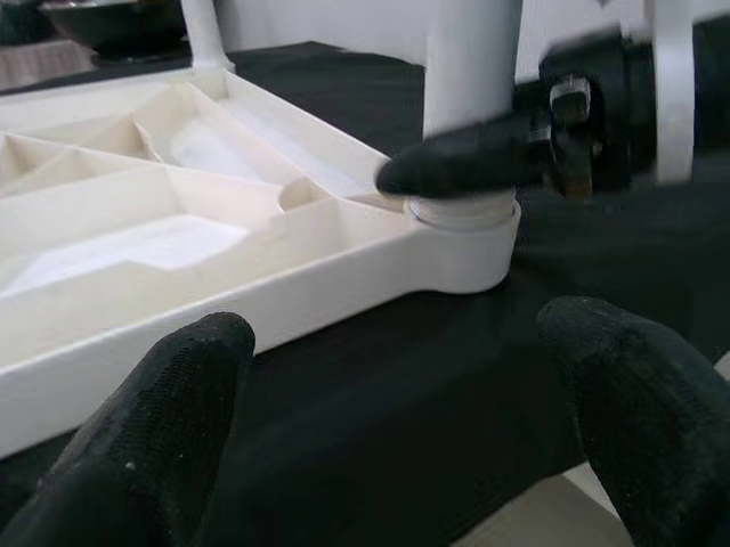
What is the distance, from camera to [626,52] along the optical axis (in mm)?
150

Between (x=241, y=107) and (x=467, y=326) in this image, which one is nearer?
(x=467, y=326)

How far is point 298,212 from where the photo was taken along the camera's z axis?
0.783 ft

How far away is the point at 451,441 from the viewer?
7.93 inches

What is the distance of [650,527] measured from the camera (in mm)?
66

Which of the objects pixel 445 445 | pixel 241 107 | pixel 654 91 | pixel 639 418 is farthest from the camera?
pixel 241 107

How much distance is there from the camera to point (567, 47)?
16.5cm

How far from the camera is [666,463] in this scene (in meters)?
0.064

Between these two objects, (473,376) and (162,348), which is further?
(473,376)

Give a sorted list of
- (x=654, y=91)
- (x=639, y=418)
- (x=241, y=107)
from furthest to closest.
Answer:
(x=241, y=107), (x=654, y=91), (x=639, y=418)

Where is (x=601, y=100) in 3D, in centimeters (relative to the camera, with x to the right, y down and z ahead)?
(7.9, -5.9, 15.4)

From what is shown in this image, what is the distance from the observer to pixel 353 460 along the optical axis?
0.607ft

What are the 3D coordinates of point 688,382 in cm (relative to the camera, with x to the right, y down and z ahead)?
(4.5, 1.5, 6.3)

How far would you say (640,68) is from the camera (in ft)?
0.485

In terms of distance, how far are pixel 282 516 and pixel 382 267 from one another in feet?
0.371

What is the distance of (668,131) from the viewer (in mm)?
147

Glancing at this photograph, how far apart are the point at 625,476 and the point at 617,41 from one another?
0.142 m

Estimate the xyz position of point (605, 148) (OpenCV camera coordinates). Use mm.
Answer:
(83, -44, 161)

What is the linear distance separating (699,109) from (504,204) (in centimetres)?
8.5

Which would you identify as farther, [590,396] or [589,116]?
[589,116]

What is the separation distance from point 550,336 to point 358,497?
12.4cm

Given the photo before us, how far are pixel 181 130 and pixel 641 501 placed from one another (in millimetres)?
460

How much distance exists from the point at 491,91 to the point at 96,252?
0.780 feet
